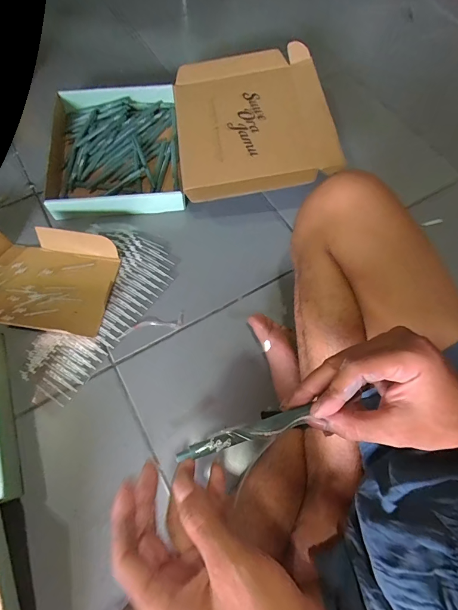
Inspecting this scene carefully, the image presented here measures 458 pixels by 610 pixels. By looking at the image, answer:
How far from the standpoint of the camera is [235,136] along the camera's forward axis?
66.5 cm

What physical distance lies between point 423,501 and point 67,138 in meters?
0.82

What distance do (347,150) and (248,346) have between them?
791 millimetres

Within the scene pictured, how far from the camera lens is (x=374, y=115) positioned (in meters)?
0.87

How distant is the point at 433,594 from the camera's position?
29.9 cm

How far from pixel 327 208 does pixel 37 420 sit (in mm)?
514

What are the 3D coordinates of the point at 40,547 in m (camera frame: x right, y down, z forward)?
(-0.251, 0.323, 0.455)

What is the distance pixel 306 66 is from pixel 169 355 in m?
0.62

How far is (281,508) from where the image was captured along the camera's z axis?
401 mm

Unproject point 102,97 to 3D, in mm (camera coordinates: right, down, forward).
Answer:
(-273, -446, 735)

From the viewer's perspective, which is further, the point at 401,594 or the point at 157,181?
the point at 157,181

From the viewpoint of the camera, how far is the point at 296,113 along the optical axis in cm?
64.9

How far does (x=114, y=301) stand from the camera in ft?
1.96

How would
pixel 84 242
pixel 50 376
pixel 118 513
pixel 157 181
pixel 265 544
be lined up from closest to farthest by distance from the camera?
pixel 118 513
pixel 265 544
pixel 50 376
pixel 84 242
pixel 157 181

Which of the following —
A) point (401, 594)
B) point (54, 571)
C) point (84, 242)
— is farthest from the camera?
point (84, 242)

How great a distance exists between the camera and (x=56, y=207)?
0.62 meters

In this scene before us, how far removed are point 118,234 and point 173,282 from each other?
0.15 meters

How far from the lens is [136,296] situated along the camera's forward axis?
602 millimetres

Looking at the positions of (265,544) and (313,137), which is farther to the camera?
(313,137)

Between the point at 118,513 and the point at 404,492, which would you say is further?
the point at 404,492

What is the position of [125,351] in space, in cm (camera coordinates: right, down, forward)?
(-17.1, 7.7, 56.4)

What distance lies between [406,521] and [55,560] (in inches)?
17.26

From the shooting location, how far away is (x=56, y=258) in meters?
0.62
